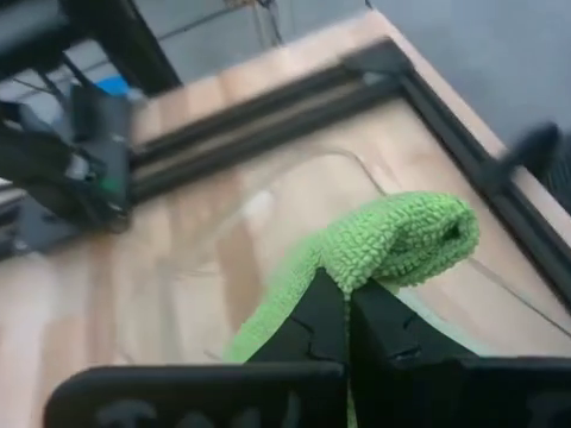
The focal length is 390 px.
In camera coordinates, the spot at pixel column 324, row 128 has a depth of 39 cm.
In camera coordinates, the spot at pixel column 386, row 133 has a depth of 36 cm.
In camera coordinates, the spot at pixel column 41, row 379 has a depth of 32 cm.
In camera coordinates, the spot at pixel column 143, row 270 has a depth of 36 cm.
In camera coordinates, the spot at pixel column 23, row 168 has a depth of 33 cm.
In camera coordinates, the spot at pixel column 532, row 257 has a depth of 26 cm.
